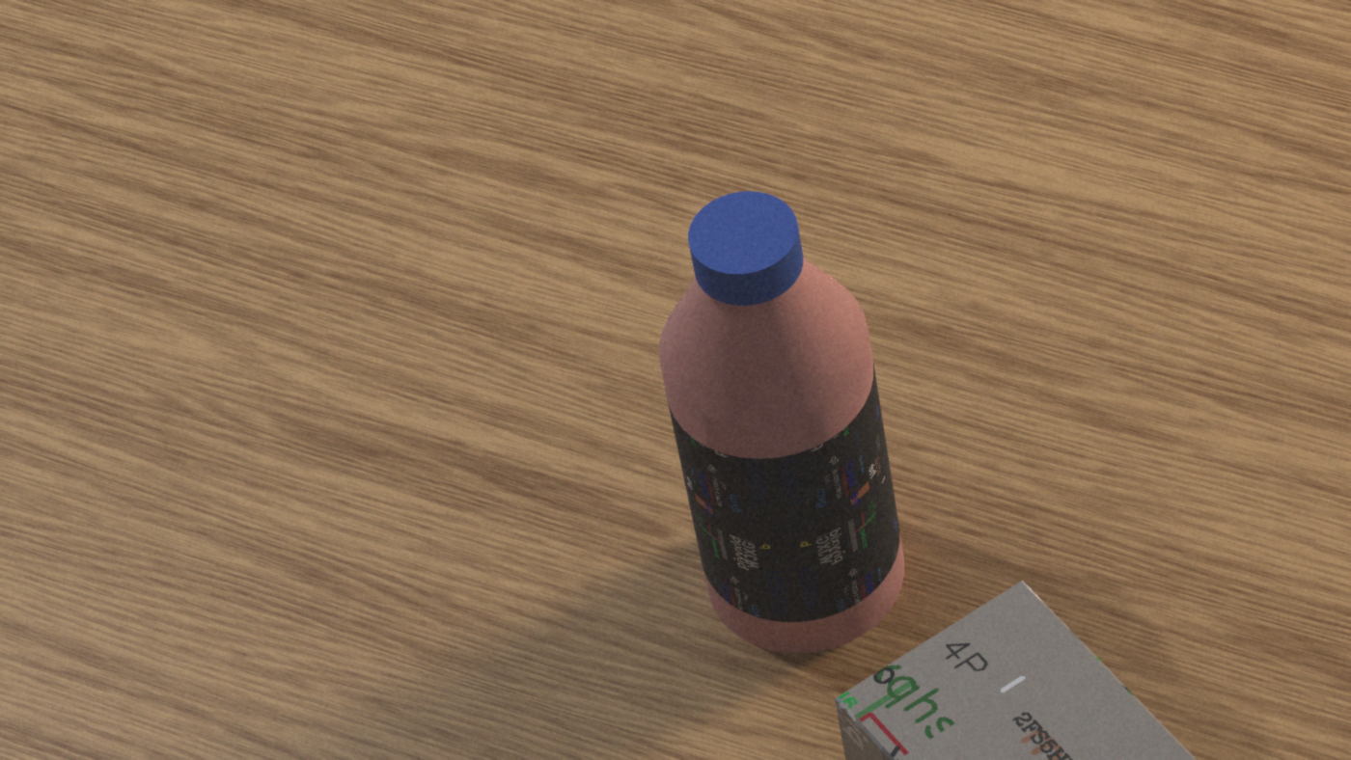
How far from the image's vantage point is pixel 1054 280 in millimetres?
1421

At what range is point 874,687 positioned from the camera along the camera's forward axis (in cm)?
122.9

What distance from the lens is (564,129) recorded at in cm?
149.0

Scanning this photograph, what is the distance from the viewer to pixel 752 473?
4.196 feet

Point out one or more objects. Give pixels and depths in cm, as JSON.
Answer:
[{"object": "bottle", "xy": [780, 434], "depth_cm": 126.6}]

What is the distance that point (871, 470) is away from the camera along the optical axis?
4.268 feet

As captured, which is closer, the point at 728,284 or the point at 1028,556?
the point at 728,284

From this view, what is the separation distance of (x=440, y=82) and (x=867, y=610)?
274mm

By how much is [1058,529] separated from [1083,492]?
0.016 m

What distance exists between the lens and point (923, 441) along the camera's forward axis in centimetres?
138.7

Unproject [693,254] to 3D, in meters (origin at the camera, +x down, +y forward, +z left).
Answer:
(-0.034, 1.243, -0.005)

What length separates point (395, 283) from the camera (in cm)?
145.7

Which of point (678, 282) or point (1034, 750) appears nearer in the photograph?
point (1034, 750)

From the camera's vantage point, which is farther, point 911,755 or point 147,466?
point 147,466

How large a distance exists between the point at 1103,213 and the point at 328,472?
0.253 metres

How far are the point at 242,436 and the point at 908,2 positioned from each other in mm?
266

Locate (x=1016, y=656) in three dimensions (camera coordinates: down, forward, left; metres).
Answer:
(0.074, 1.230, -0.091)

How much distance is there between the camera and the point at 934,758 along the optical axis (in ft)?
3.976
